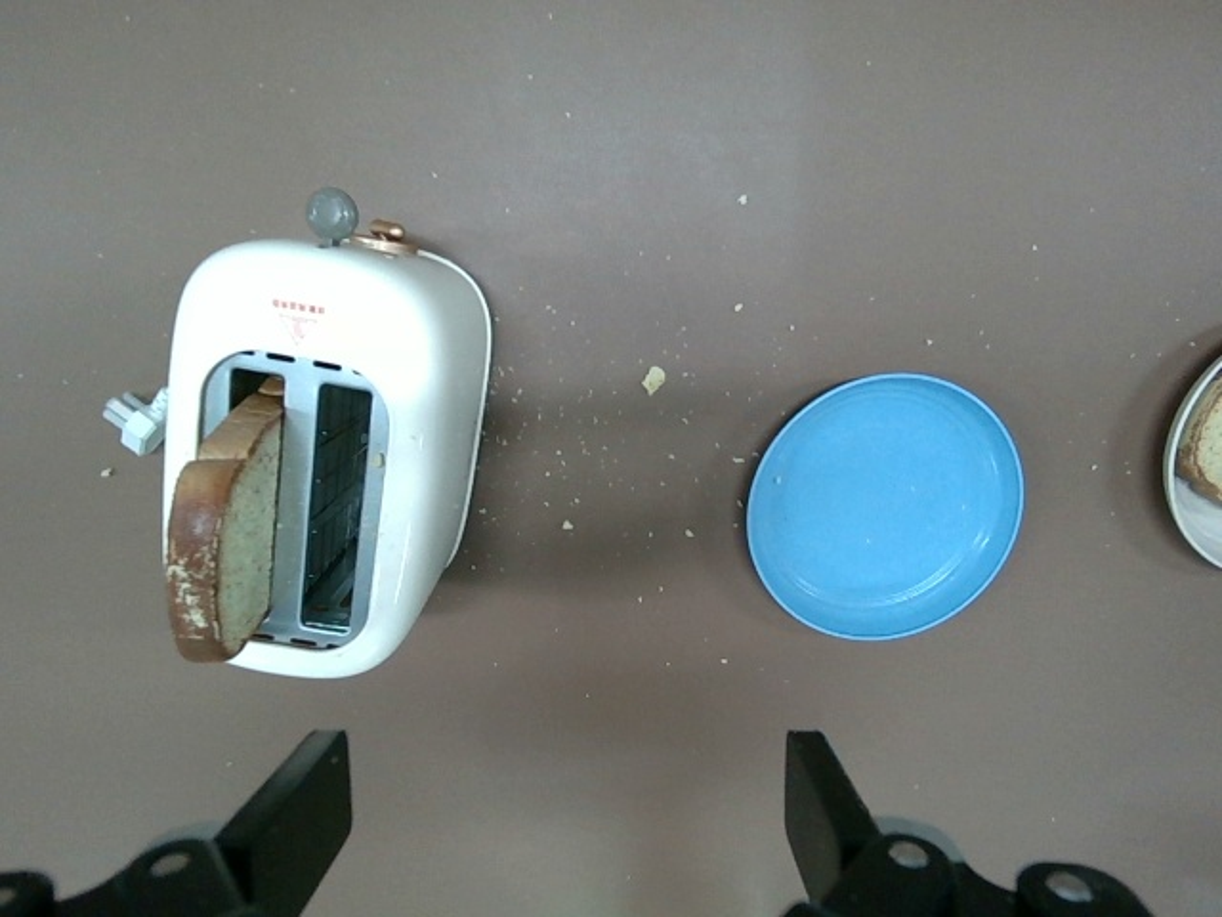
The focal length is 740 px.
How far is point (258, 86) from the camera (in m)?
0.46
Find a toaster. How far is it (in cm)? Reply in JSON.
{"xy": [363, 325], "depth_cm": 33.9}
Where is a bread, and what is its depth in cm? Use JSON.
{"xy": [222, 514], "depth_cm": 29.4}
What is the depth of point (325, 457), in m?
0.38
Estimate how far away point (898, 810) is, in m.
0.62
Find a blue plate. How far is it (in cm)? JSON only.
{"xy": [884, 511], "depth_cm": 54.1}
